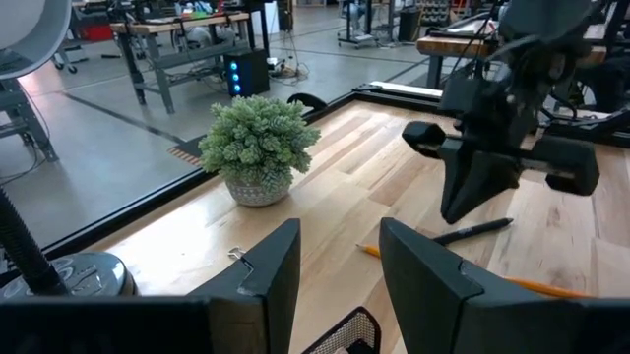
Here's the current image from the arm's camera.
Question: If the dark shaft at (40,275) tows the black pen at (467,232) behind it, which way is the pair heading in the image, right or left?
Answer: left

Question: Would a person facing the camera see the dark shaft at (40,275) to the right of the black pen at (467,232)?
Answer: yes

